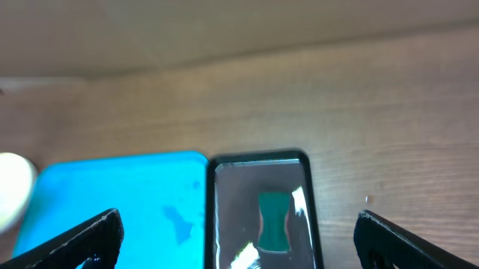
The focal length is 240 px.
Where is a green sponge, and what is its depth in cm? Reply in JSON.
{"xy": [273, 240], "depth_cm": 39.1}
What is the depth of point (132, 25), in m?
0.495
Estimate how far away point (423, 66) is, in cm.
48.7
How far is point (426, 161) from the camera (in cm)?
41.6
